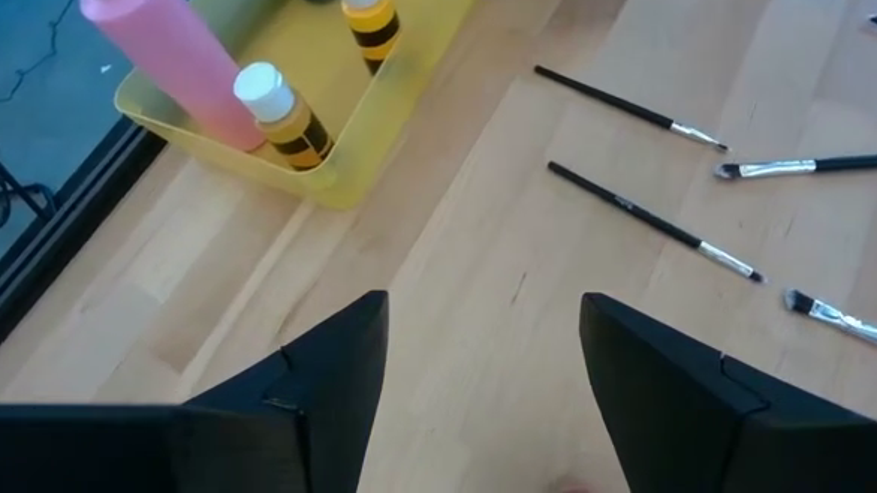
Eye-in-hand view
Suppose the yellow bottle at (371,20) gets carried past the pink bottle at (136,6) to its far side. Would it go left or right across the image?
left
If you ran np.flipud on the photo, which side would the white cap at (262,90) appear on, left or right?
left
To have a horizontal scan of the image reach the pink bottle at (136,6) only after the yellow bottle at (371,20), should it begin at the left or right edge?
right
